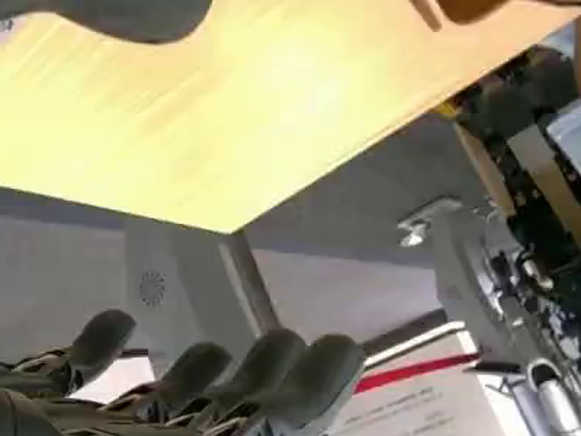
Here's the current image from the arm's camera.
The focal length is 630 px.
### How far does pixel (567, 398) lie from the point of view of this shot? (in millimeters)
About 2001mm.

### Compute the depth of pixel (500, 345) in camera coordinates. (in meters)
About 3.513m.

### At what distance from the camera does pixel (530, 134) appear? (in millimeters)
About 2280mm.

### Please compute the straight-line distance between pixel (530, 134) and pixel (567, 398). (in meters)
About 0.885m.

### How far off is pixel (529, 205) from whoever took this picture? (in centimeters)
About 222.9cm.

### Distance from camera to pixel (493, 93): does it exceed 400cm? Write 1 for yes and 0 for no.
0

